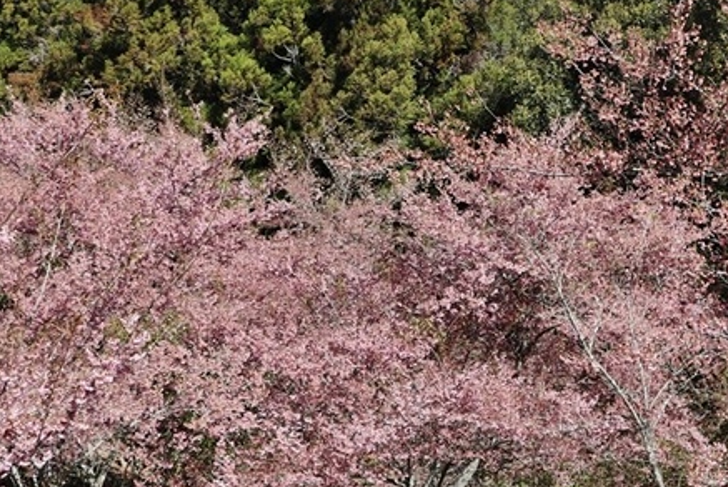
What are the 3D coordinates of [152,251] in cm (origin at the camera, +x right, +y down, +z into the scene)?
(-207, 5, 995)

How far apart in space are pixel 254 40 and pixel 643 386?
14.5 m

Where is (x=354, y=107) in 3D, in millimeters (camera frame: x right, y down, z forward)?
(-166, -2614, 18392)

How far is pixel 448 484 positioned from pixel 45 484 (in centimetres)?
417

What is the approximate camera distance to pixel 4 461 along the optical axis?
20.0 feet

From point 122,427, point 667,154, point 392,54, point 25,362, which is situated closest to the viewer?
point 25,362

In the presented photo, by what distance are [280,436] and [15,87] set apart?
1617cm

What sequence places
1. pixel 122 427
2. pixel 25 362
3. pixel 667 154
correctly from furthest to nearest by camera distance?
1. pixel 667 154
2. pixel 122 427
3. pixel 25 362

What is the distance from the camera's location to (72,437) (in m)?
7.56

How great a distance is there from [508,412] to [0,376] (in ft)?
13.4

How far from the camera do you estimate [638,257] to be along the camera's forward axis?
9.06 meters

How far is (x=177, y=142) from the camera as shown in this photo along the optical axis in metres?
13.8

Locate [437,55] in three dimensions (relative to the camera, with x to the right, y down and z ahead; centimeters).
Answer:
(149, -378, 1910)

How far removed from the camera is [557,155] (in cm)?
920

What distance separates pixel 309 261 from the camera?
11.7 meters

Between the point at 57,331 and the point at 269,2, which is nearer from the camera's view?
the point at 57,331

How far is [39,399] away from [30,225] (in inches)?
213

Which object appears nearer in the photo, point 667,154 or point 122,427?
point 122,427

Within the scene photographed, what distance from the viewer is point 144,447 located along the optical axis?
9267mm

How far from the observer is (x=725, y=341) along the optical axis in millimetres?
8410

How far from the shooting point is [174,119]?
19217mm

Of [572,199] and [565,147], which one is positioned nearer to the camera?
[572,199]

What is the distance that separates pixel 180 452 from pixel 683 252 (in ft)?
17.2
